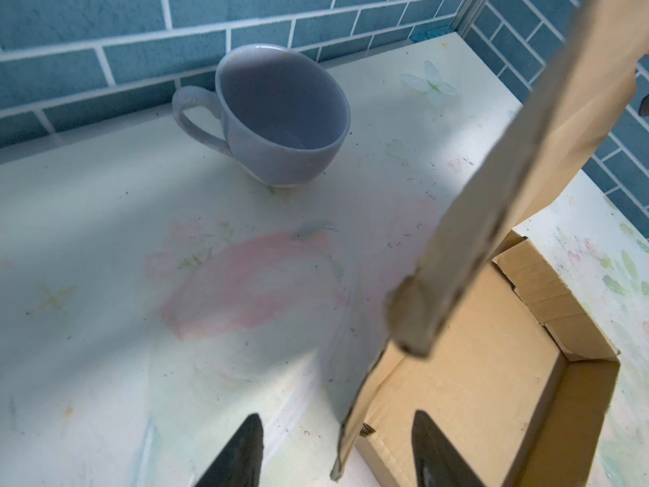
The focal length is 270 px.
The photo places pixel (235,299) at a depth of 243 mm.
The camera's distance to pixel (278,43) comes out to 378 mm.
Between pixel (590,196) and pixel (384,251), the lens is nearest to pixel (384,251).
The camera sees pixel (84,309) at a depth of 209 mm.
